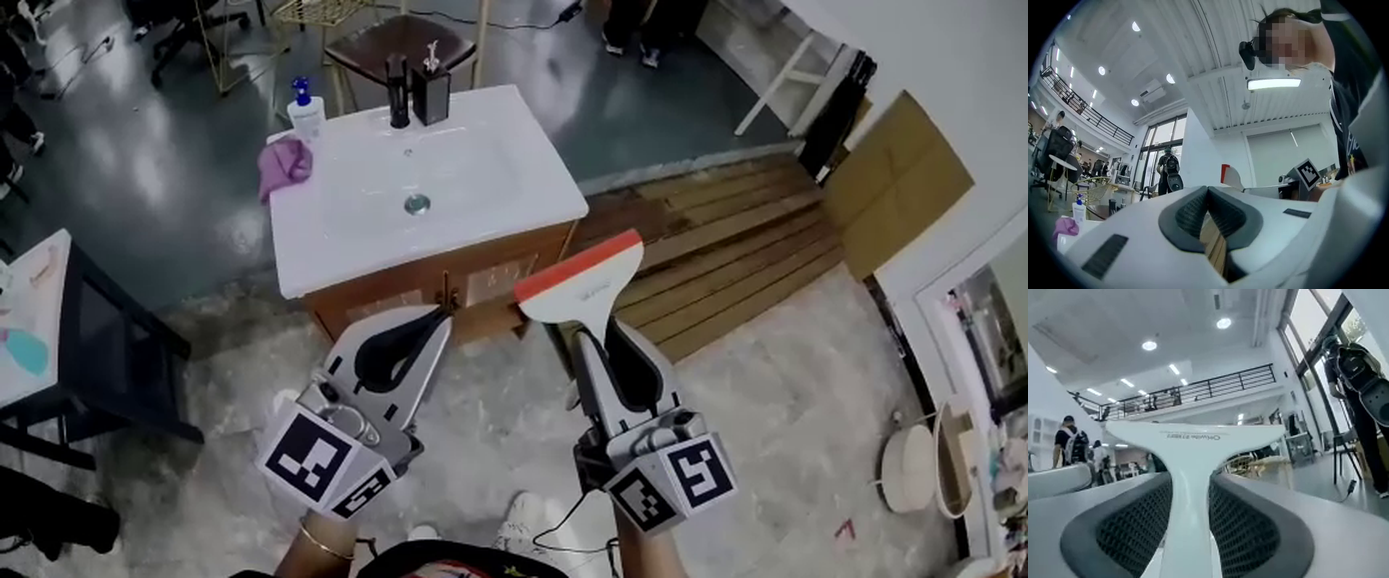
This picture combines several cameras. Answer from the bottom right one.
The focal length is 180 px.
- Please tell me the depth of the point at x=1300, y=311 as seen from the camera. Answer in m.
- 3.78m
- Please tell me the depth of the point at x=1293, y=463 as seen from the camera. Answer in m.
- 5.20m
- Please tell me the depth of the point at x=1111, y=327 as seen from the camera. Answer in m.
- 5.06m
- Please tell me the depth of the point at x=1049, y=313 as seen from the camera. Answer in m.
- 1.18m
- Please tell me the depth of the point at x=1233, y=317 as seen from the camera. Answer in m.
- 5.53m
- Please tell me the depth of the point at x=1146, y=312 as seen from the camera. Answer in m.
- 4.75m
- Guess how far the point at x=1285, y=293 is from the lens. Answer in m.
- 3.86m
